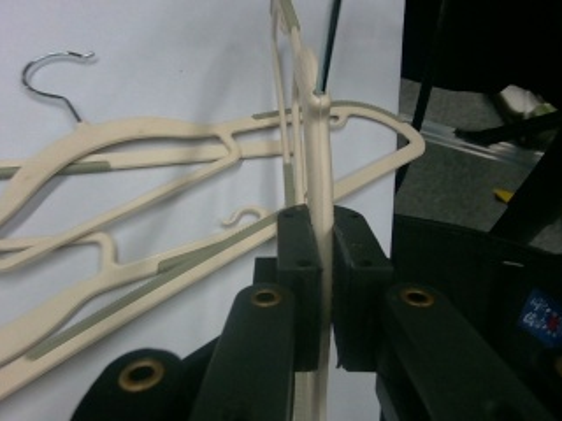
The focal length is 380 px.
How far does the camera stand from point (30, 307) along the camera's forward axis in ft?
0.630

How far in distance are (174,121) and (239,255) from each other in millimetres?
110

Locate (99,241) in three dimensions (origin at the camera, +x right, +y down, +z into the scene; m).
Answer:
(-0.102, 0.017, 0.216)

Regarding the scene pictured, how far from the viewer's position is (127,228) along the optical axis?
0.734ft

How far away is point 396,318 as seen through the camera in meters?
0.067

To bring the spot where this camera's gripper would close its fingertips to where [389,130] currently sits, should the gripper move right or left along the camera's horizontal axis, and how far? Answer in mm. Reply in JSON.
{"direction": "right", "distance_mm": 76}

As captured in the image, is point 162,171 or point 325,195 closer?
point 325,195

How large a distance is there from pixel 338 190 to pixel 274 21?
0.184m

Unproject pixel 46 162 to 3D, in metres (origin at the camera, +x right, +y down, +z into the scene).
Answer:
(-0.142, -0.029, 0.232)

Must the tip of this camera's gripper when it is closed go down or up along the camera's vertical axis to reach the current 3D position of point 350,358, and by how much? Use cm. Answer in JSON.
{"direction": "down", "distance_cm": 2.4}

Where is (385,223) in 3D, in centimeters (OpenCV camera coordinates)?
(7.1, 0.9, 25.8)

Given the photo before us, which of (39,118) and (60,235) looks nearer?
(60,235)

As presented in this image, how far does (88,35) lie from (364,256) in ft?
1.052

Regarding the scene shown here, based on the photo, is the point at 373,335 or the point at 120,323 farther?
the point at 120,323

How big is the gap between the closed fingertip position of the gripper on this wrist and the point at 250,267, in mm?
118

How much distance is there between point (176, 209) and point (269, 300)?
17.5 centimetres

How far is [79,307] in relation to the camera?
0.196 metres

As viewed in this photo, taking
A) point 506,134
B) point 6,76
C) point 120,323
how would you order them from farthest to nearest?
point 506,134
point 6,76
point 120,323

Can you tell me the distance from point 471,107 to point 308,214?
1.447 meters

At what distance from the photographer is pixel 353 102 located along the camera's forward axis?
0.313m

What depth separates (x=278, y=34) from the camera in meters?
0.344

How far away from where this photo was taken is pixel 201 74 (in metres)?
0.304

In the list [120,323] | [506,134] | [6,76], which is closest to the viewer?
[120,323]

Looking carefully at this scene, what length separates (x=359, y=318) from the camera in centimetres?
7.9

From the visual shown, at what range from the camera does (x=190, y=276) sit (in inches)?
8.42

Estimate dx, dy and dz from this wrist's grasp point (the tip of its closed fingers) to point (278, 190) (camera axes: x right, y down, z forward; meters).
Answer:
(-0.013, -0.021, 0.143)

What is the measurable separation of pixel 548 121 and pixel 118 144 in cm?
124.7
